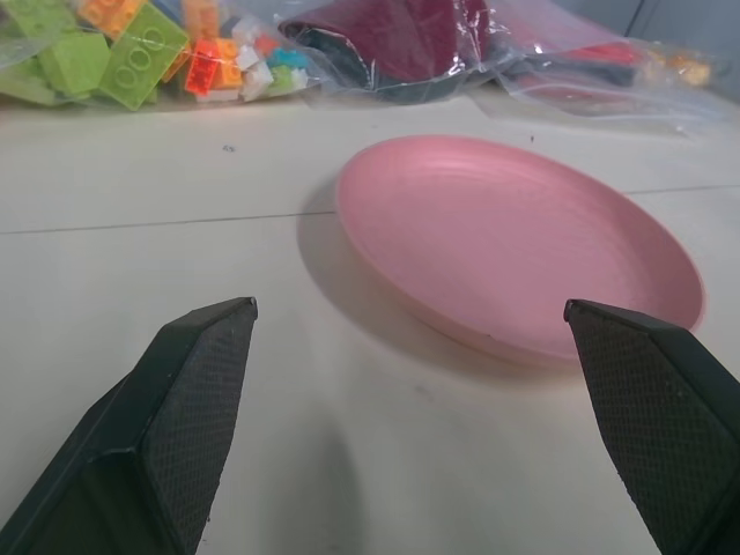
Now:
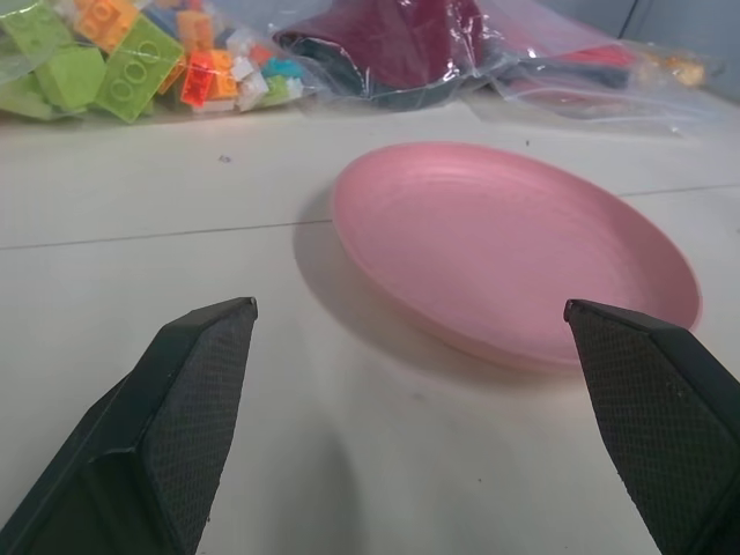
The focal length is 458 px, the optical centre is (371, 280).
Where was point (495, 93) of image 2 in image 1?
[500, 88]
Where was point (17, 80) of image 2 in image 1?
[20, 64]
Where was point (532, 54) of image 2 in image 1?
[538, 50]
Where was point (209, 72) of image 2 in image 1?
[214, 60]
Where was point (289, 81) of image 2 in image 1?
[294, 72]
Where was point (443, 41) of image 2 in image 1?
[449, 34]
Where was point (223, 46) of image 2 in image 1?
[229, 35]
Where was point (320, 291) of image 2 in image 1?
[323, 283]
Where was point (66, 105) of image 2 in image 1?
[69, 91]
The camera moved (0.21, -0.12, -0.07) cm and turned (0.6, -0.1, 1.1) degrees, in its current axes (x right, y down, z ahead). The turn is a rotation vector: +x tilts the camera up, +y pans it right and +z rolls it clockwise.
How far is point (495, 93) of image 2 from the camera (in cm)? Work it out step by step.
Match in image 1: (500, 88)
Lens distortion: small
With the camera's turn undone = (500, 88) rotated by (-0.6, 0.1, -1.1) degrees = (497, 91)
Disparity in x = 497 - 495 = 2 px, too small to triangulate
Depth by eye: about 50.0 cm
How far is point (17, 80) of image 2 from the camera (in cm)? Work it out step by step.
Match in image 1: (20, 64)
Lens distortion: too large to triangulate
Depth by eye: about 27.7 cm
